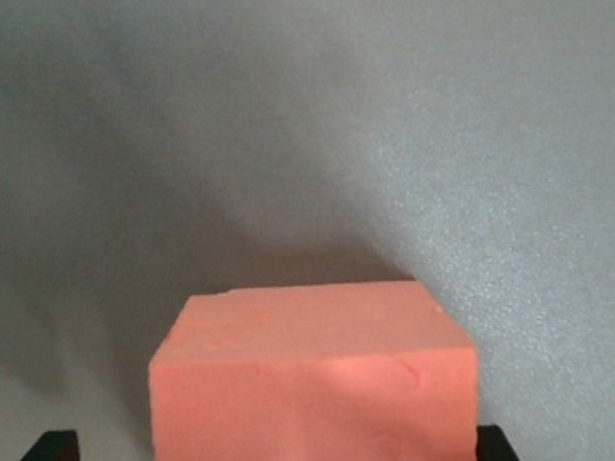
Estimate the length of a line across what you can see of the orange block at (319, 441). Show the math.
True size ≈ 5.8 cm
Opposite edges: (155, 441), (475, 441)
Apparent size = 475 - 155 = 320 px
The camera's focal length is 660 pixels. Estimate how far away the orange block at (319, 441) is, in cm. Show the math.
Depth = focal length * true size / apparent size = 660 * 5.8 / 320 = 12.0 cm
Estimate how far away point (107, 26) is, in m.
0.169
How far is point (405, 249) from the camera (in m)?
0.178
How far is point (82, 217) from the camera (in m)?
0.173
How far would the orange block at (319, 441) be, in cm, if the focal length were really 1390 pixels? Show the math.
Depth = focal length * true size / apparent size = 1390 * 5.8 / 320 = 25.2 cm
